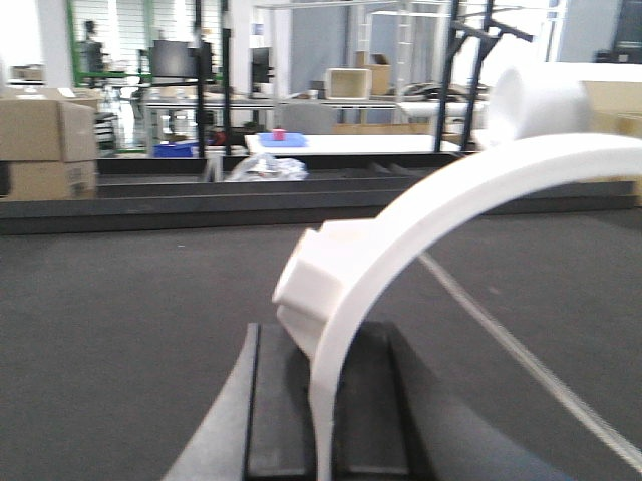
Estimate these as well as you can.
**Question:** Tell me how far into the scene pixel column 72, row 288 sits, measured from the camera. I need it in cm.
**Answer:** 85.6 cm.

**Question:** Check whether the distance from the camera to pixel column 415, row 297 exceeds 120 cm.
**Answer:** No.

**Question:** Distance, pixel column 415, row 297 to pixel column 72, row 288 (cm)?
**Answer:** 58.2 cm.

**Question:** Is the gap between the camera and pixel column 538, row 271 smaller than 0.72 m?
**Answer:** No.

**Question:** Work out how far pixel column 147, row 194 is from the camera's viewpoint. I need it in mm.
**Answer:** 1266 mm.

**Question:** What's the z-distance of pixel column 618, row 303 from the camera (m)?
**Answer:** 0.857 m.

